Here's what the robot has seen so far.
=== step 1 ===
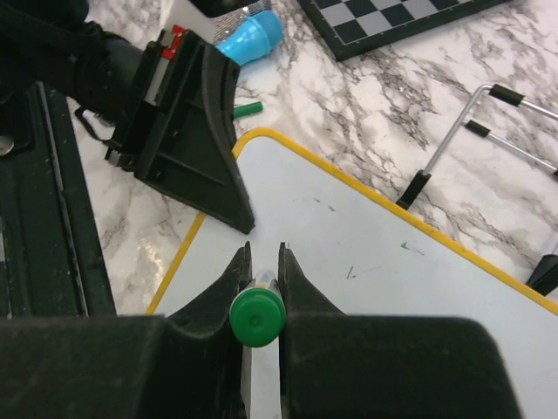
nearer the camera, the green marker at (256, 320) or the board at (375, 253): green marker
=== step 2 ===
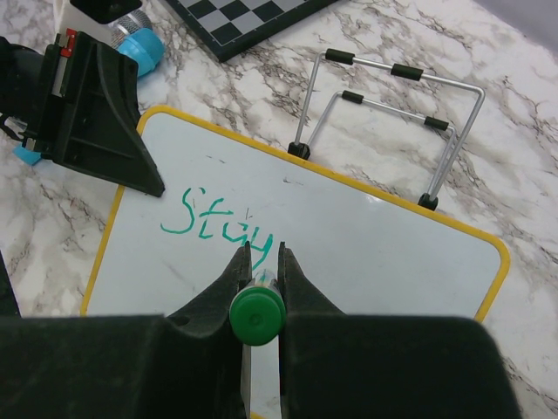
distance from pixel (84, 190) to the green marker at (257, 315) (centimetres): 41
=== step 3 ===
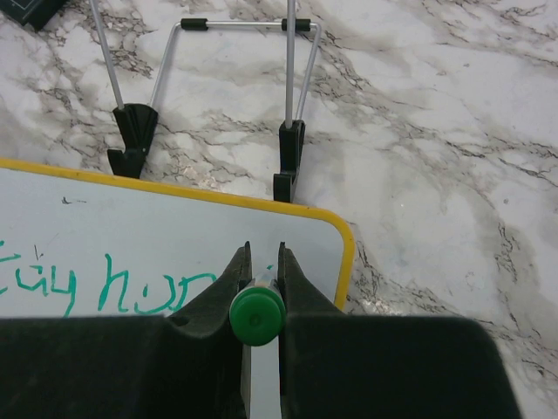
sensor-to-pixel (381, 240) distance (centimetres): 26
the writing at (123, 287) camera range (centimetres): 20
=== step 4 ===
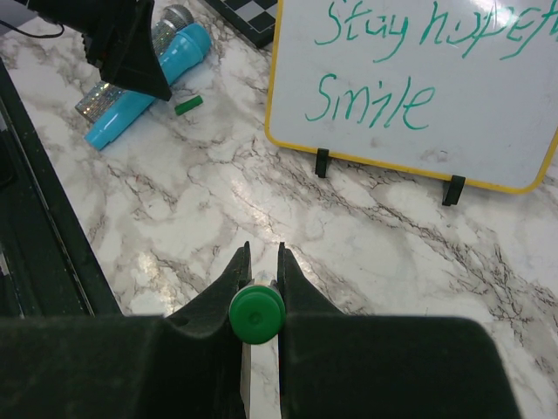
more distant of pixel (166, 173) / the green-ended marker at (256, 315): pixel (166, 173)
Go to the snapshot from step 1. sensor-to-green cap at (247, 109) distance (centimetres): 42
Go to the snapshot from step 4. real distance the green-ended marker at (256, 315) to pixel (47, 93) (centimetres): 64
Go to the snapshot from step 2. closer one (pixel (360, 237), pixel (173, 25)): pixel (360, 237)
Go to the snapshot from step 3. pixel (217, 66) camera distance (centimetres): 33
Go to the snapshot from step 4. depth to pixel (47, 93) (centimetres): 55
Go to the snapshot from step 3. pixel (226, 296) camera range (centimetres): 10
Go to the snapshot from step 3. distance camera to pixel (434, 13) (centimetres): 30
